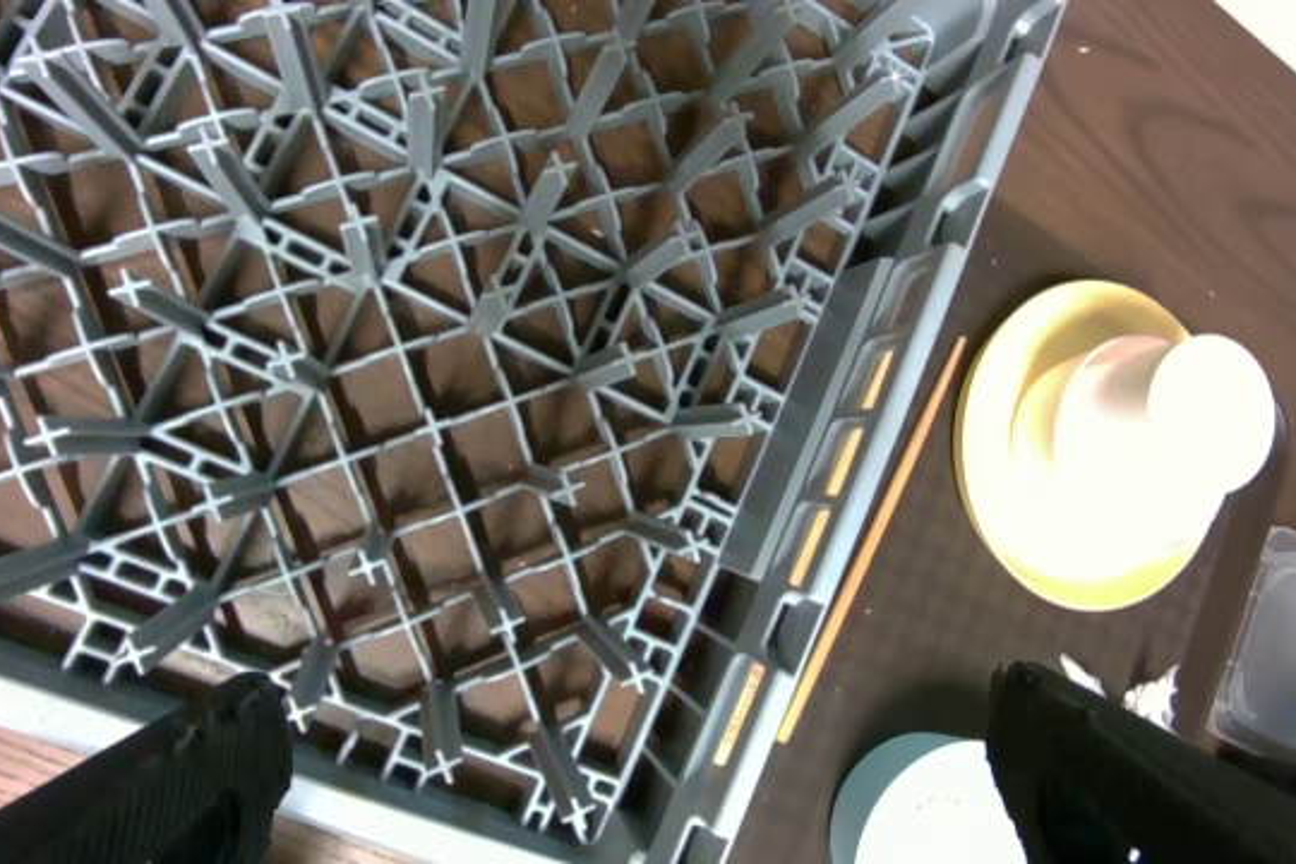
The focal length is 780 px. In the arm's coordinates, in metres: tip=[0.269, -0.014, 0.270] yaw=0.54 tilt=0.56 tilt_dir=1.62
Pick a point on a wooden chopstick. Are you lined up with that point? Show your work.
Wooden chopstick: pixel (942, 387)
Going straight down, the gripper lands at: (454, 522)
Offset right in the picture ≈ 0.260 m
Offset up in the picture ≈ 0.070 m
Picture right, in the arm's axes = (cos(yaw), sin(yaw)) = (cos(0.54), sin(0.54)) = (0.858, 0.514)
Picture up, in the arm's axes = (-sin(yaw), cos(yaw)) = (-0.514, 0.858)
Move = offset right · picture right + offset up · picture up = 0.260 · (0.858, 0.514) + 0.070 · (-0.514, 0.858) = (0.187, 0.194) m
Target = tip + move = (0.269, -0.014) + (0.187, 0.194) = (0.456, 0.180) m
Length of the move = √(0.187² + 0.194²) = 0.269 m
Lined up (within 0.02 m)? 0.269 ≥ 0.02, so no
